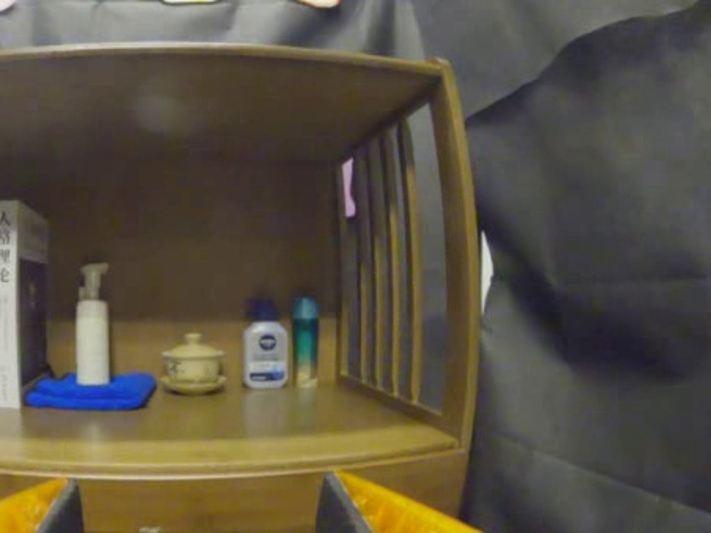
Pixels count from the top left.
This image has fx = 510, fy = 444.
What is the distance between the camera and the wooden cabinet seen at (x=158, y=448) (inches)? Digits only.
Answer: 15.1
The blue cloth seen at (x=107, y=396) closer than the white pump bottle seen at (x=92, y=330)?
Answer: yes
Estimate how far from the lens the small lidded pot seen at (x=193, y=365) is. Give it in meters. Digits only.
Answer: 0.604
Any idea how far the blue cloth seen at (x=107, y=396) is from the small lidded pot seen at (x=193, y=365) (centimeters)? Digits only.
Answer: 12.8
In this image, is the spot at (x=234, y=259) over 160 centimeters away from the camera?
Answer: no
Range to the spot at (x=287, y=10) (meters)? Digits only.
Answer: 1.200
